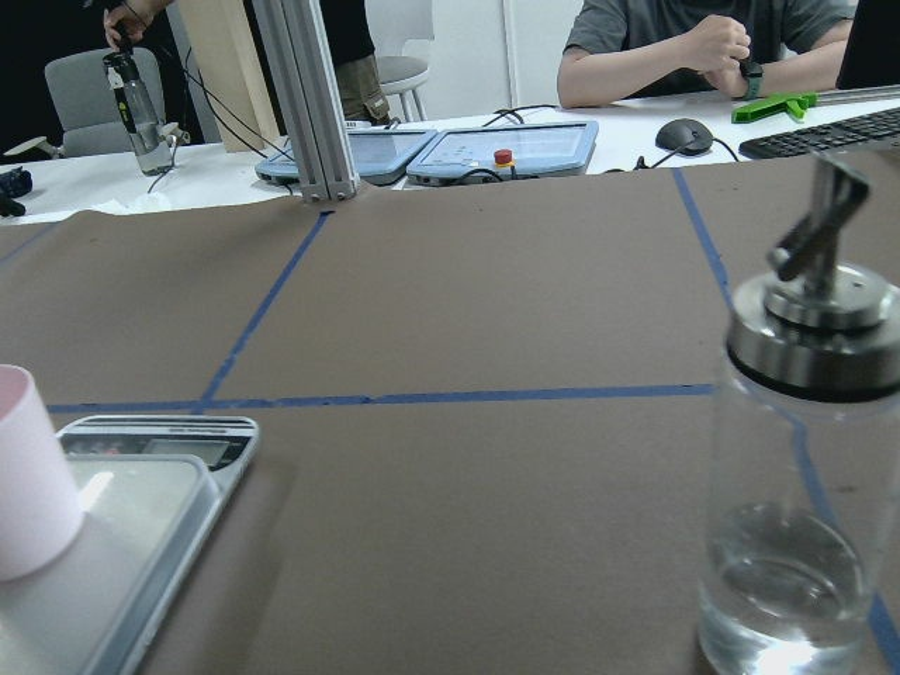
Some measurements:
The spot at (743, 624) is 3.3 centimetres above the table.
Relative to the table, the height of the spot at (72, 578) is 3.6 centimetres.
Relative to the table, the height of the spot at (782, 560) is 6.9 centimetres.
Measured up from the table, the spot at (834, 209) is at 19.5 centimetres.
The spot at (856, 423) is 13.3 centimetres above the table.
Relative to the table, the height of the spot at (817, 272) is 17.4 centimetres.
